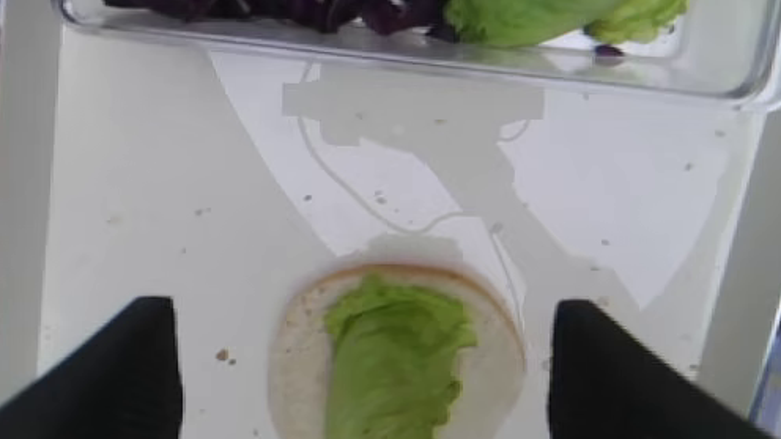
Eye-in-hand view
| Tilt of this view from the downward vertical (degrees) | 17° |
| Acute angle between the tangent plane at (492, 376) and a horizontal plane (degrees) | 16° |
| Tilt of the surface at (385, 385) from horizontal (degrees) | 14° |
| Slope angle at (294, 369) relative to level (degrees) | 7° |
